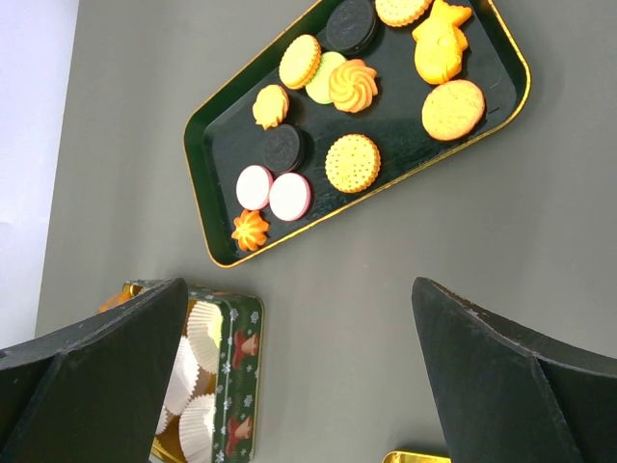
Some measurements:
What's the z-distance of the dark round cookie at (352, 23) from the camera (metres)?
It's roughly 0.313 m from the lens.

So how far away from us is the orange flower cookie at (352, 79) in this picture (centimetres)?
Looks like 30.3 cm.

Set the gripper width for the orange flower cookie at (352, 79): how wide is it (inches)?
The orange flower cookie at (352, 79): about 1.5 in.

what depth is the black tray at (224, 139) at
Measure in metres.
0.415 m, roughly.

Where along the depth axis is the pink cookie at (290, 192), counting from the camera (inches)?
Close to 13.7 in.

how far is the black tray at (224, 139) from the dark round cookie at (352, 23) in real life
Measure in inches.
My estimate is 7.1 in.

